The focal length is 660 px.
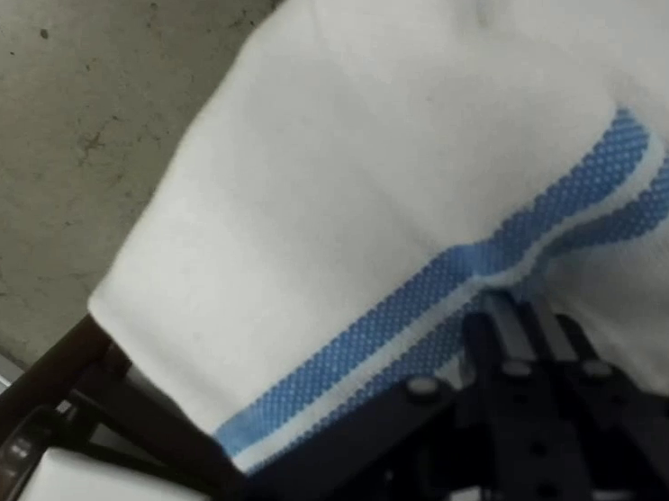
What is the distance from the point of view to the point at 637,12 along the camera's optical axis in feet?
0.470

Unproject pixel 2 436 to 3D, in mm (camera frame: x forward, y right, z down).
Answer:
(480, -230, 130)

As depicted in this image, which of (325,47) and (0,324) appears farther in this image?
(0,324)

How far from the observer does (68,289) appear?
1.176 metres

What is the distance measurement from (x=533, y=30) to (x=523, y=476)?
101 millimetres

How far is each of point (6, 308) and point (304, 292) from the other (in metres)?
1.200

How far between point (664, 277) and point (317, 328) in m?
0.084

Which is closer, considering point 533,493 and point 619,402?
point 533,493

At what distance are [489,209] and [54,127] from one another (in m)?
1.040

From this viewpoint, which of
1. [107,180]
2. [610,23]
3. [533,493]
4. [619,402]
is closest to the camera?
[533,493]

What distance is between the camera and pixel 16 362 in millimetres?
1260

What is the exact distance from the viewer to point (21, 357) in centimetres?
125.5

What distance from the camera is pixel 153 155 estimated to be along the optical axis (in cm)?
104.6

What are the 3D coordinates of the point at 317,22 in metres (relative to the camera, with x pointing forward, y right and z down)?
(0.153, -0.004, -0.052)

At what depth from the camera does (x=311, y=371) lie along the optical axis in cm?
17.1

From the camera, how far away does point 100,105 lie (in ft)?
3.385

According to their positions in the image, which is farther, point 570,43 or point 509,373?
point 570,43

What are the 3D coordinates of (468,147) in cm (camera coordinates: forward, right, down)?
(14.7, 3.0, -2.3)

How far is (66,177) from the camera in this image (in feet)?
3.587

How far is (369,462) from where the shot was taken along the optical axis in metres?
0.099

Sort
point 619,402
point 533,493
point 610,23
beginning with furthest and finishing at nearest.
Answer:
1. point 610,23
2. point 619,402
3. point 533,493

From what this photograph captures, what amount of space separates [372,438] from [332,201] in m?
0.072

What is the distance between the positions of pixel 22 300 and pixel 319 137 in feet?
3.881
